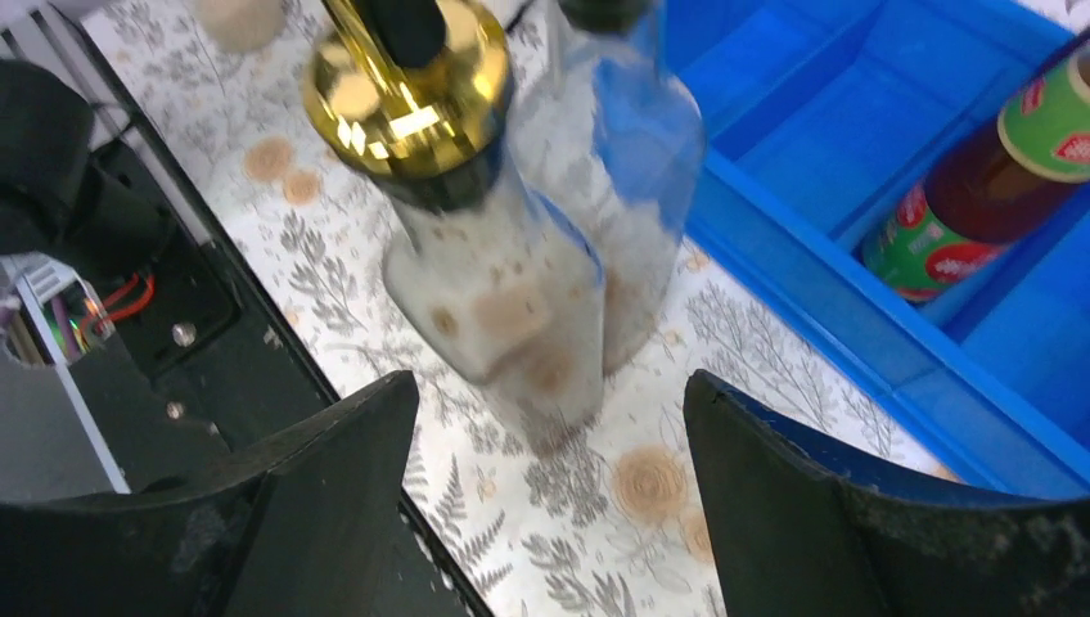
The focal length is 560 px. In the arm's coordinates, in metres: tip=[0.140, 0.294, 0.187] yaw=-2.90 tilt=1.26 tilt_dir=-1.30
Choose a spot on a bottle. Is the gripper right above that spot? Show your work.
Bottle: pixel (607, 125)
Going straight down, the gripper lands at: (580, 465)
Gap right in the picture ≈ 0.019 m
Gap up in the picture ≈ 0.064 m
Picture right, in the arm's axes = (cos(yaw), sin(yaw)) = (cos(-2.90), sin(-2.90)) = (-0.971, -0.239)
Picture up, in the arm's axes = (-sin(yaw), cos(yaw)) = (0.239, -0.971)
Move = gap right × picture right + gap up × picture up = 0.019 × (-0.971, -0.239) + 0.064 × (0.239, -0.971) = (-0.003, -0.067) m
New position = tip + move = (0.140, 0.294) + (-0.003, -0.067) = (0.137, 0.227) m
Length of the move = √((-0.003)² + (-0.067)²) = 0.067 m
Lined up (within 0.02 m)? 0.067 ≥ 0.02, so no
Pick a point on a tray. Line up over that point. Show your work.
Tray: pixel (842, 86)
Going straight down, the gripper lands at: (580, 465)
Gap right in the picture ≈ 0.192 m
Gap up in the picture ≈ 0.254 m
Picture right, in the arm's axes = (cos(yaw), sin(yaw)) = (cos(-2.90), sin(-2.90)) = (-0.971, -0.239)
Picture up, in the arm's axes = (-sin(yaw), cos(yaw)) = (0.239, -0.971)
Move = gap right × picture right + gap up × picture up = 0.192 × (-0.971, -0.239) + 0.254 × (0.239, -0.971) = (-0.126, -0.293) m
New position = tip + move = (0.140, 0.294) + (-0.126, -0.293) = (0.014, 0.001) m
Length of the move = √((-0.126)² + (-0.293)²) = 0.319 m
Lined up to begin with (within 0.02 m)? 0.319 ≥ 0.02, so no
